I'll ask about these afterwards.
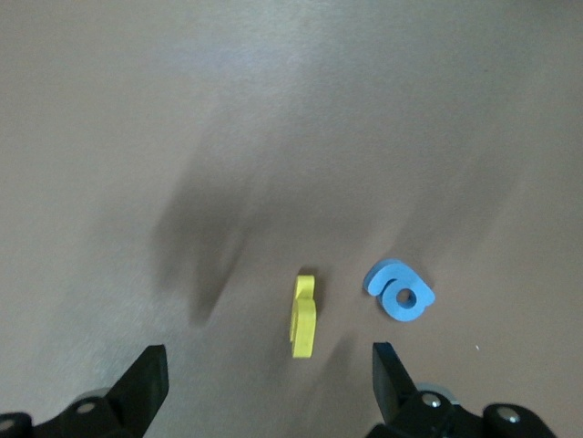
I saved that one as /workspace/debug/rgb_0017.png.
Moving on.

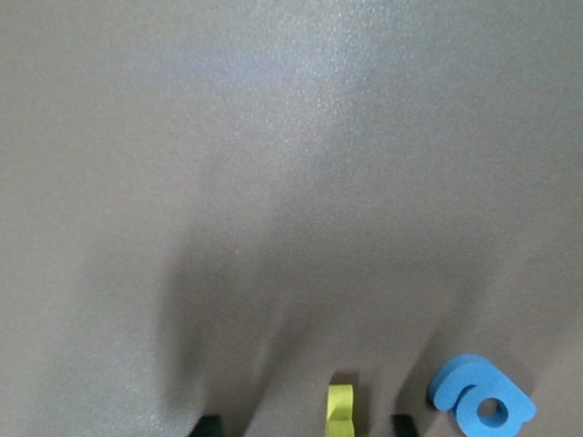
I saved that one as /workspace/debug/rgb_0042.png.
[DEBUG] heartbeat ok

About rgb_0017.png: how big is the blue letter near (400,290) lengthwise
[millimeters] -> 35 millimetres
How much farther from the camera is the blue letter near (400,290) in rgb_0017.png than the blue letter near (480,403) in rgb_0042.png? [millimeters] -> 24 millimetres
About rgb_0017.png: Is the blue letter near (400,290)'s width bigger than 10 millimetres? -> yes
